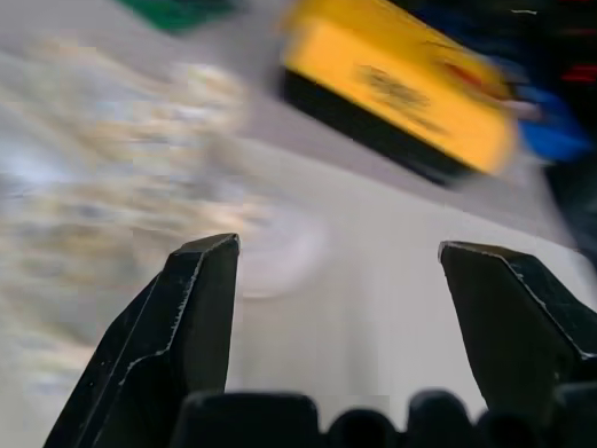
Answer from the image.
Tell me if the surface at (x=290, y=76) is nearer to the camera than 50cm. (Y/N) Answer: Y.
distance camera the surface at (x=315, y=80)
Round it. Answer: Roughly 35cm.
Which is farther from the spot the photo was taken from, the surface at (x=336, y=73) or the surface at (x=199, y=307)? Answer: The surface at (x=336, y=73).
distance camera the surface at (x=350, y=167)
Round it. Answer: Roughly 37cm.
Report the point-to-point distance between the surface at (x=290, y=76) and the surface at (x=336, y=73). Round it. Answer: Roughly 4cm.
